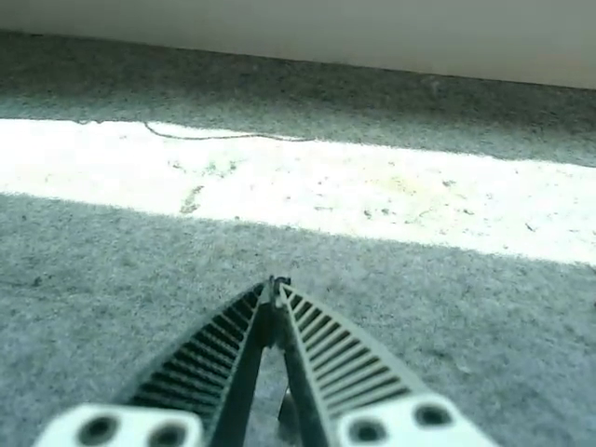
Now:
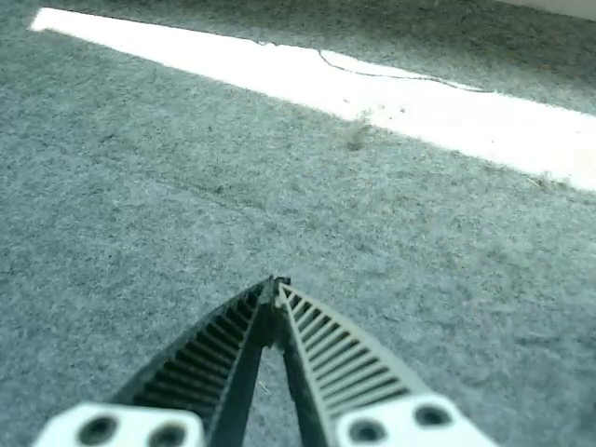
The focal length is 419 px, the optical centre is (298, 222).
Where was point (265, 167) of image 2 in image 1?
[91, 247]
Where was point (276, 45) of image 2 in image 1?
[98, 122]
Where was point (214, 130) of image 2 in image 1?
[29, 219]
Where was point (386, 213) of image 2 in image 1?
[225, 270]
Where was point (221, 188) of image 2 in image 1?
[38, 280]
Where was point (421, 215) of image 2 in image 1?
[260, 264]
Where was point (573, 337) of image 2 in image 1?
[414, 348]
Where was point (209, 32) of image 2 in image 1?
[23, 117]
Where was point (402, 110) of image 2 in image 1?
[233, 167]
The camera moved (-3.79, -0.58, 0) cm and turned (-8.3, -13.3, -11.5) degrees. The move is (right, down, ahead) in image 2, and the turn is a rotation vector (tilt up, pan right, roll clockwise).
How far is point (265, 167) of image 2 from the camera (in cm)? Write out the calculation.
Match in image 1: (91, 247)
Lens distortion: small
Without the rotation = (91, 247) rotated by (8.3, 13.3, 11.5) degrees = (205, 157)
Parallax in x = 205 − 265 = -60 px
Pixels from centre = 205 − 298 = -93 px
Depth = (focal length × move right − pixels from centre × move ahead) ÷ parallax = (419 × (-3.79) − (-93) × 0) ÷ (-60) = (-1588.01 − 0) ÷ (-60) = -1588.01 ÷ (-60) = 26.5 cm
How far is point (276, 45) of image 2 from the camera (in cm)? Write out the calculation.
Match in image 1: (98, 122)
Lens distortion: small
Without the rotation = (98, 122) rotated by (8.3, 13.3, 11.5) degrees = (229, 37)
Parallax in x = 229 − 276 = -47 px
Pixels from centre = 229 − 298 = -69 px
Depth = (focal length × move right − pixels from centre × move ahead) ÷ parallax = (419 × (-3.79) − (-69) × 0) ÷ (-47) = (-1588.01 − 0) ÷ (-47) = -1588.01 ÷ (-47) = 33.8 cm
